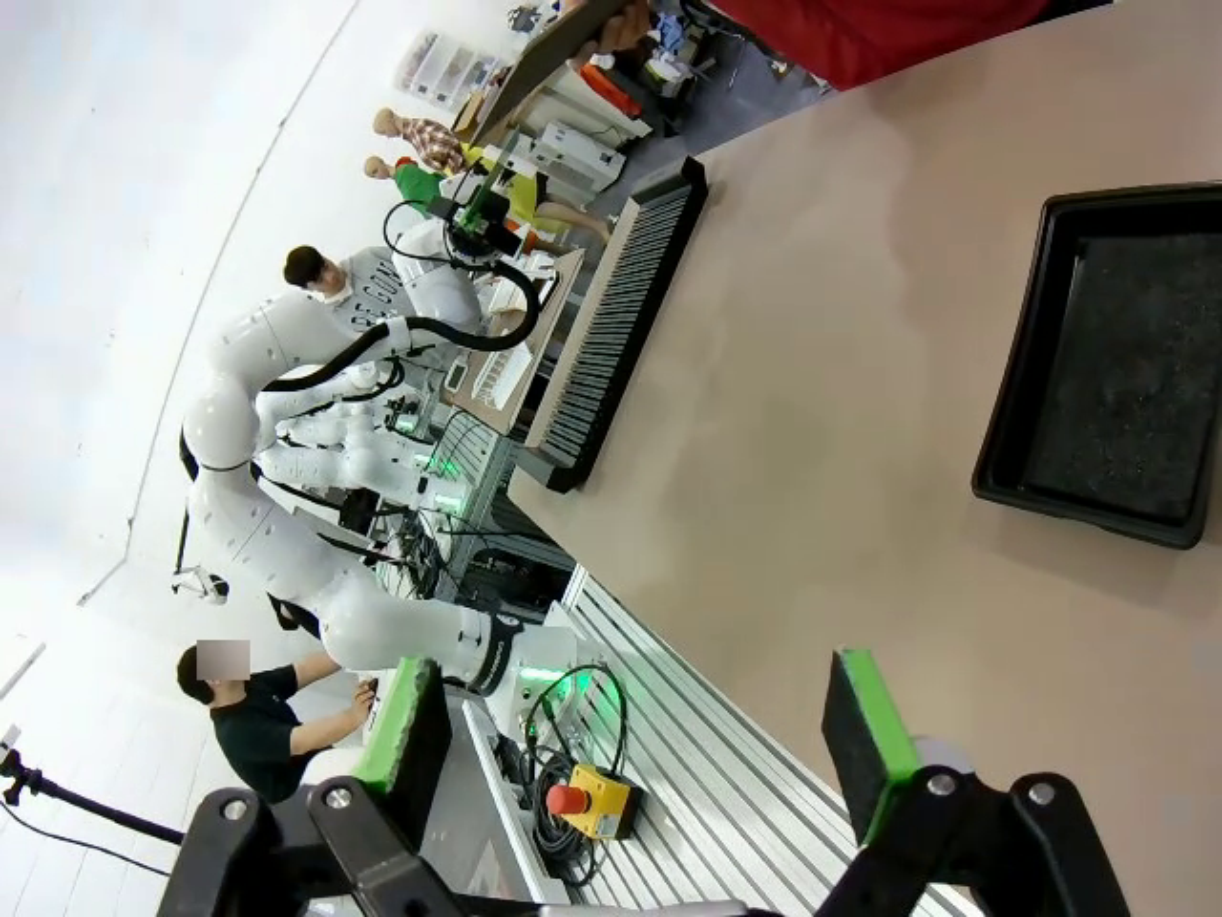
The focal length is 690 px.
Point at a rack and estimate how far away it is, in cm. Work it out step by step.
Position in the image: (621, 316)
Opposite edges: (546, 485), (680, 164)
Apparent span = sqrt((680 - 546)^2 + (485 - 164)^2) = 348 px
Real span: about 46.3 cm
Distance = focal length * real span / apparent span = 690 * 46.3 / 348 = 91.8 cm
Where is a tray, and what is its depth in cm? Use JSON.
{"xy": [1108, 373], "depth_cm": 29.0}
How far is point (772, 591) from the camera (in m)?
0.491
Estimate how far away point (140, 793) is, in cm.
255.8
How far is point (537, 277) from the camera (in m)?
2.183
